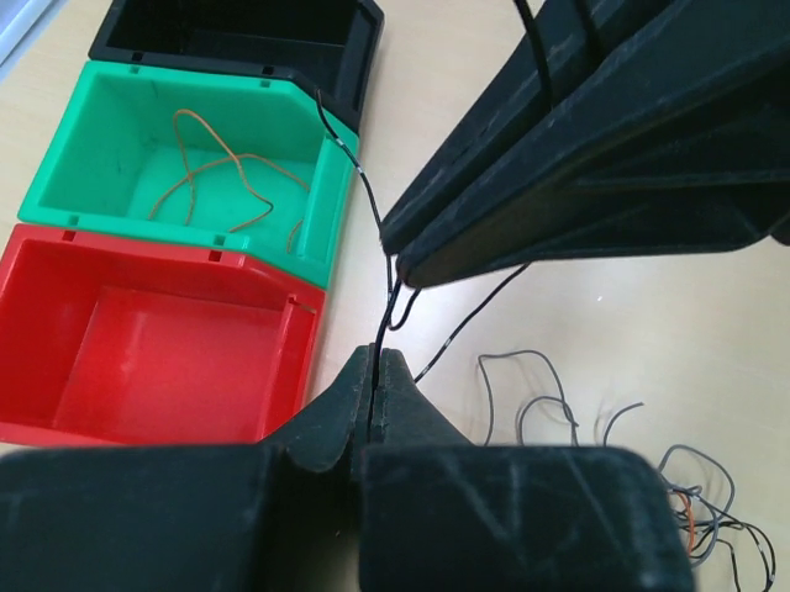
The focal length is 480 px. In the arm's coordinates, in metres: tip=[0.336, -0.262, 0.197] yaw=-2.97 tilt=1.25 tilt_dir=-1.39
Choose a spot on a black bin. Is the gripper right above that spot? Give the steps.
Black bin: at (311, 43)
Spot straight below the gripper: (400, 423)
Error right in the image ≈ -0.073 m
Error up in the image ≈ 0.318 m
Image right, in the arm's axes = (cos(yaw), sin(yaw)) = (cos(-2.97), sin(-2.97)) = (-0.985, -0.171)
Image up, in the arm's axes = (-sin(yaw), cos(yaw)) = (0.171, -0.985)
Move = error right * image right + error up * image up = -0.073 * (-0.985, -0.171) + 0.318 * (0.171, -0.985) = (0.126, -0.301) m
New position = tip + move = (0.336, -0.262) + (0.126, -0.301) = (0.462, -0.563) m
Distance to move = sqrt(0.126^2 + (-0.301)^2) = 0.326 m
Lined up (within 0.02 m)? 0.326 >= 0.02, so no
